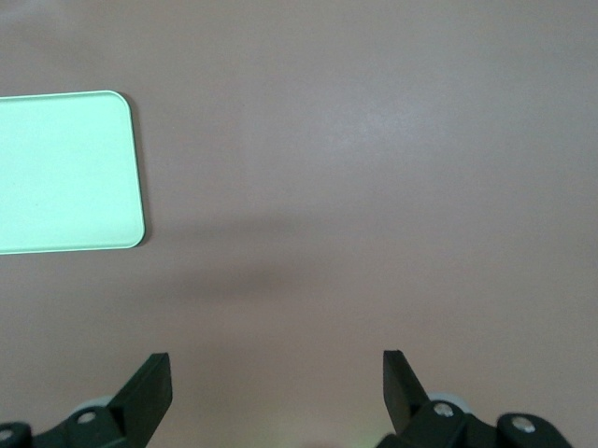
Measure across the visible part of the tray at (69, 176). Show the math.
Physical size ≈ 26.8 cm
Edge pixels: (65, 93), (72, 250)
Apparent size = √((72 − 65)² + (250 − 93)²) = 157 px
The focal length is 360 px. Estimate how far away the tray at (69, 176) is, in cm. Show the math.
Depth = focal length × physical size ÷ apparent size = 360 × 26.8 ÷ 157 = 61.5 cm
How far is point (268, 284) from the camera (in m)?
0.640
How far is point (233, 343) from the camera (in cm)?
65.9
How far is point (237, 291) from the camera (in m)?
0.644
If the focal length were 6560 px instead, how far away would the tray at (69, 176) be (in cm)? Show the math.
Depth = focal length × physical size ÷ apparent size = 6560 × 26.8 ÷ 157 = 1119.8 cm
